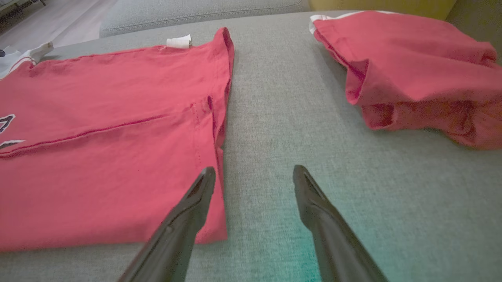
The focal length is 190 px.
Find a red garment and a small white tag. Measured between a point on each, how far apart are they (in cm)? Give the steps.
Red garment: at (117, 122), depth ≈ 16.1 cm
Small white tag: at (182, 42), depth ≈ 22.4 cm
Gap across the image ≈ 11.0 cm
Depth gap = 22.4 - 16.1 = 6.3 cm
Distance = sqrt(gap across the image^2 + depth gap^2) = sqrt(11.0^2 + 6.3^2) = 12.7 cm
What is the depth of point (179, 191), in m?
0.13
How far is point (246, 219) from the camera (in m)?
0.12
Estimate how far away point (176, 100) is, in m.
0.17
